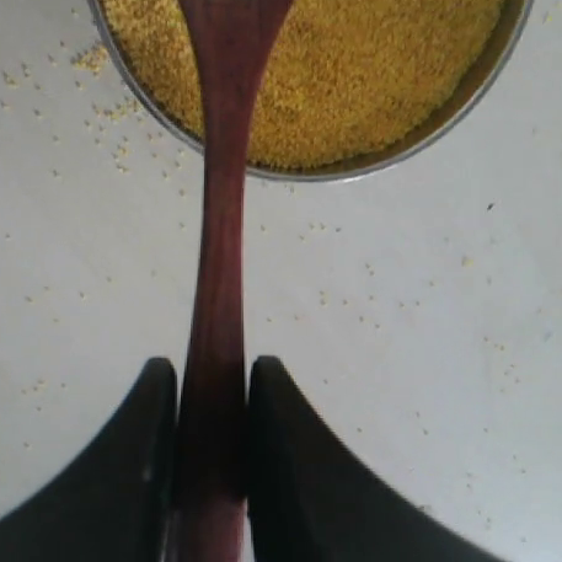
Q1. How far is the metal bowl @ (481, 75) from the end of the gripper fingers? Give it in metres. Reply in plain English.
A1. The Euclidean distance from the gripper fingertips to the metal bowl @ (481, 75) is 0.145m.

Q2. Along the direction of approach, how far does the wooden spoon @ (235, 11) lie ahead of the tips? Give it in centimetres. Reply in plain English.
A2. Counting only the direction the gripper points, the wooden spoon @ (235, 11) is ahead of the jaw tips by 1.1cm.

